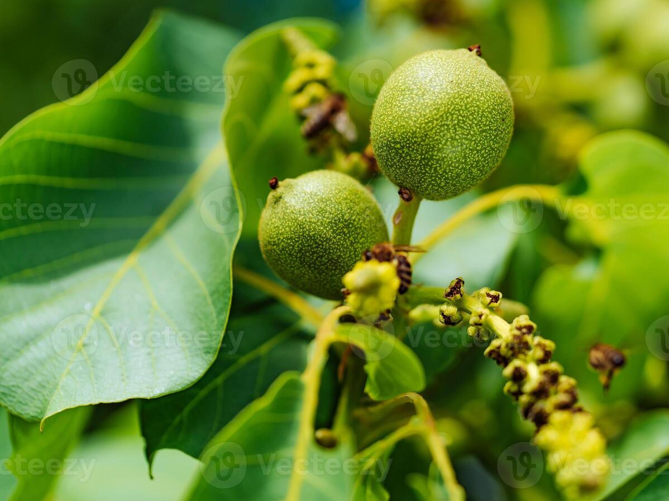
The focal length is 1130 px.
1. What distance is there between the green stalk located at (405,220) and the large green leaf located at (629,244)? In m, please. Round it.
~0.10 metres
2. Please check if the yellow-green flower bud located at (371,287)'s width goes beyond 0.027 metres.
no
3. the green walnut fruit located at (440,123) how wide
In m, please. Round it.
~0.03 metres
